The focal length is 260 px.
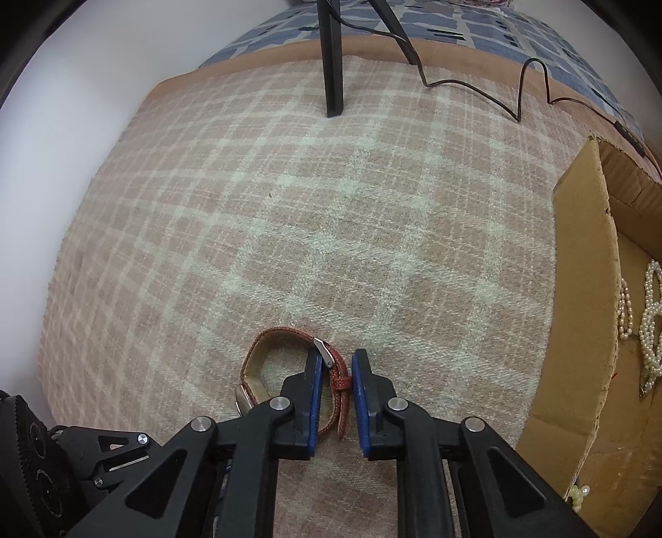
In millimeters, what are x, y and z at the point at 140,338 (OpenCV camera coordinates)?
(-158, 42, 163)

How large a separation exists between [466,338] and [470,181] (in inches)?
3.91

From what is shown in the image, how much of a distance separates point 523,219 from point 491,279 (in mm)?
52

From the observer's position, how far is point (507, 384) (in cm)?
10.3

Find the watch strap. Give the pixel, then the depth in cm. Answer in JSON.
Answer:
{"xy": [337, 375], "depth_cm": 11.3}

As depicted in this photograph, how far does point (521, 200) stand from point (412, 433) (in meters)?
0.16

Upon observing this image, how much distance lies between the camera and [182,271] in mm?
167

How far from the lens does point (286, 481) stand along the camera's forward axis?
0.11m

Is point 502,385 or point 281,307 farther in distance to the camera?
point 281,307

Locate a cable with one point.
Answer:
(476,87)

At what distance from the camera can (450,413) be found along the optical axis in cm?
10.7

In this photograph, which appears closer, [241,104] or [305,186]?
[305,186]

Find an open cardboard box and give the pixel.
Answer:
(588, 298)

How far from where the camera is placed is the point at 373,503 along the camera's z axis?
101 mm

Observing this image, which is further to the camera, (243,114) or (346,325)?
(243,114)

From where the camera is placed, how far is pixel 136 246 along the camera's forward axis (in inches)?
7.60

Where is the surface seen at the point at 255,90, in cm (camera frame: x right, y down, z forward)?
(-9.1, -23.0, 22.1)

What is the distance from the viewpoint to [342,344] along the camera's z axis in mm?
129

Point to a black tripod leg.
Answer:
(331, 58)

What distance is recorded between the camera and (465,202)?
0.443 feet

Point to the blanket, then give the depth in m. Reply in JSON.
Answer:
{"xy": [290, 207], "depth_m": 0.159}

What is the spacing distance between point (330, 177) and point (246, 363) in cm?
12.8
